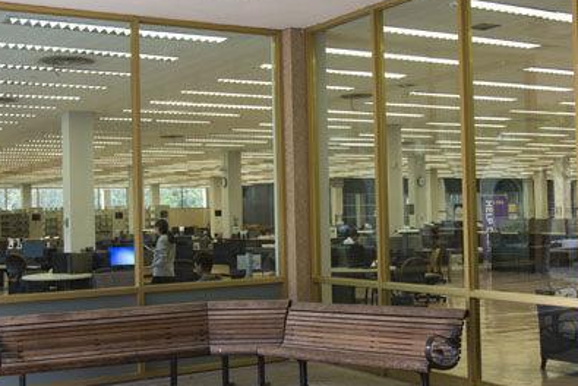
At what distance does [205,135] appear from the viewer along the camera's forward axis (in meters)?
11.9

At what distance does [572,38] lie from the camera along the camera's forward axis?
5.82m

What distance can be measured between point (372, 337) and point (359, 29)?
9.58 ft

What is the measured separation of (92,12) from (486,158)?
3557 millimetres

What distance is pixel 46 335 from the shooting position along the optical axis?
680cm

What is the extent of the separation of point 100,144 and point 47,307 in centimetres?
216

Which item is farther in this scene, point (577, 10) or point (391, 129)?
point (391, 129)

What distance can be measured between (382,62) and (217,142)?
4.48m

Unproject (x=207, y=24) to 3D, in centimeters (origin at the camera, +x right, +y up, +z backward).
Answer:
(-75, 155, -823)

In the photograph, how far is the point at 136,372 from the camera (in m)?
7.74

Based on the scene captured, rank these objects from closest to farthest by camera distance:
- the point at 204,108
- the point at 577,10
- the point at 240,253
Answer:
the point at 577,10
the point at 240,253
the point at 204,108

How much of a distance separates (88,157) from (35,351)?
2.65m

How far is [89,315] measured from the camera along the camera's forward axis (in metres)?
6.97

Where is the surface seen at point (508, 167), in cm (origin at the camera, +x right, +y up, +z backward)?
(164, 19, -659)

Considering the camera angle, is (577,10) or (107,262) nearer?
(577,10)

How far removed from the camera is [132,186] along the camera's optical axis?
8122 millimetres

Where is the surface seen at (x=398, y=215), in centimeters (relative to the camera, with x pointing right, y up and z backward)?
(94, -19, -761)

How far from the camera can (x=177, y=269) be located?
8131 millimetres

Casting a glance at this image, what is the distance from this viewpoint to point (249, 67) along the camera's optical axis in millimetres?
8935

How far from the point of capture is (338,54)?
327 inches

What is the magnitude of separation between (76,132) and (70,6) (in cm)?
233

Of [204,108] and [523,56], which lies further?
[204,108]

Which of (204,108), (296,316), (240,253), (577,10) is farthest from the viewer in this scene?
(204,108)
